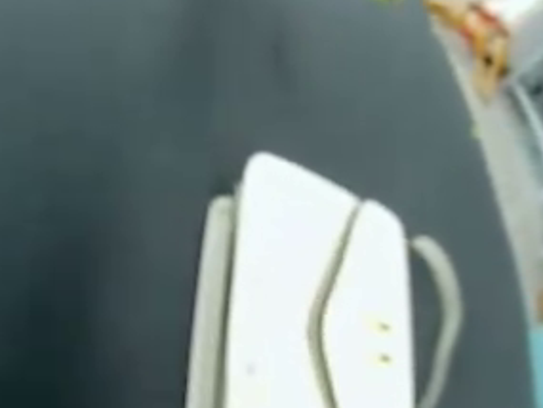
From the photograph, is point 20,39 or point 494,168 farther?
point 494,168

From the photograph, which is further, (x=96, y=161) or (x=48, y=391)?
(x=96, y=161)

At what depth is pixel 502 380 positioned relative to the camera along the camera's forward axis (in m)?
0.34

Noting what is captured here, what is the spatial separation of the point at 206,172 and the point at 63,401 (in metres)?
0.18

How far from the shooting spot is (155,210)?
0.855 ft

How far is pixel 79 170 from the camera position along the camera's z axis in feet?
0.82

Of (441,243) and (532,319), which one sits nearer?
(441,243)

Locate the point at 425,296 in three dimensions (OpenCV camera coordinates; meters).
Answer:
(0.139, 0.078, 0.339)

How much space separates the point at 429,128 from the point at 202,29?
11.44 inches

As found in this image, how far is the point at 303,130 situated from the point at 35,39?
0.25 m

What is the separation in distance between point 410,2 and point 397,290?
0.69m

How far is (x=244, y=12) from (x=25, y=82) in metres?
0.25

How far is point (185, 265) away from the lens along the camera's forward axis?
25.1 cm

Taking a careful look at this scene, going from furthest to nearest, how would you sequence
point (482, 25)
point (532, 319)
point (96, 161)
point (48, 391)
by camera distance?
point (482, 25), point (532, 319), point (96, 161), point (48, 391)

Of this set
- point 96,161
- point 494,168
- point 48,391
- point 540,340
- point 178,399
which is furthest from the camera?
point 494,168

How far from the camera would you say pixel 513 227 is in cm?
208.6

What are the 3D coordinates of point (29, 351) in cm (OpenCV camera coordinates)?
(-13.4, 7.4, 18.3)

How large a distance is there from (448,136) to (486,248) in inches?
6.25

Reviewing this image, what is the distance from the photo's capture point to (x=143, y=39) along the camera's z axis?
13.29 inches

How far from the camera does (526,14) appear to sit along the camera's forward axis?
8.560ft

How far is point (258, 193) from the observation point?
23.0 centimetres

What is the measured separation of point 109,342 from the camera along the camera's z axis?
207 millimetres

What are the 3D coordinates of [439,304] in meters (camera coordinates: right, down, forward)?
(0.155, 0.086, 0.344)
